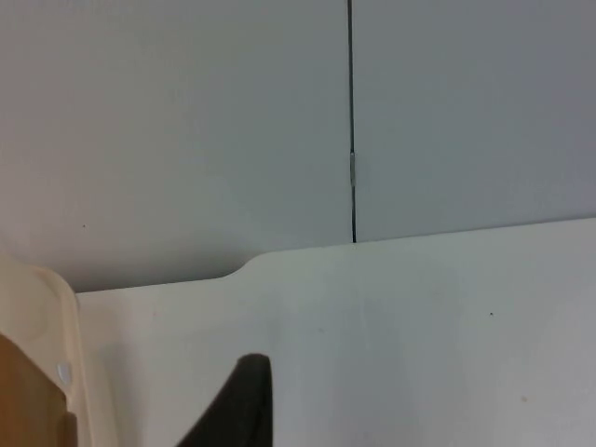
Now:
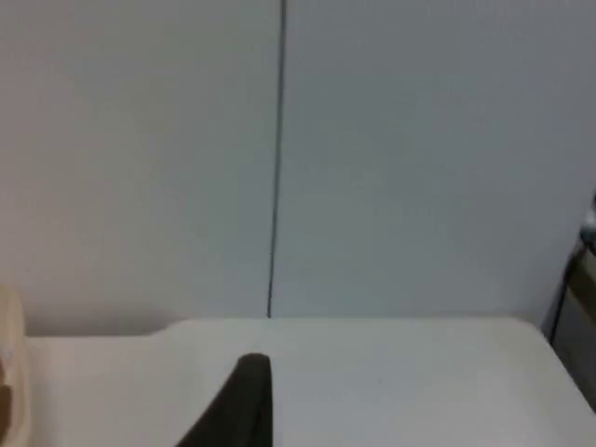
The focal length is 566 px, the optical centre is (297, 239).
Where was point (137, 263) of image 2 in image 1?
[201, 205]
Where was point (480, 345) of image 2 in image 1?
out of view
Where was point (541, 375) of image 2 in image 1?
out of view
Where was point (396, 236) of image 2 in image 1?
[508, 140]
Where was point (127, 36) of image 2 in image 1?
out of view
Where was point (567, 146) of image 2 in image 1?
out of view
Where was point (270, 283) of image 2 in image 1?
[353, 208]
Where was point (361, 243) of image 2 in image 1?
[463, 154]
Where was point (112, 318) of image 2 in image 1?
[187, 258]
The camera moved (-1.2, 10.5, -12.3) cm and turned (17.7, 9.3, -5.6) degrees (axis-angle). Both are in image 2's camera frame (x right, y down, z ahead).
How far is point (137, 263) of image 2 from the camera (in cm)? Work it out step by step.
In image 1: (201, 205)
Lens distortion: small
With the camera's turn undone = (201, 205) rotated by (-17.7, -9.3, 5.6) degrees = (93, 370)
Disparity in y = 370 - 263 = 107 px
Pixels from centre = 370 - 239 = 131 px
Depth = (focal length · move down - pixels from centre · move ahead) / disparity = (566 · 10.5 - 131 · (-12.3)) / 107 = (5943 - (-1611.3)) / 107 = 7554.3 / 107 = 70.6 cm
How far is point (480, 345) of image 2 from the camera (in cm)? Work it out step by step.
In image 1: out of view, so can't triangulate
Depth by eye ≈ 76.9 cm
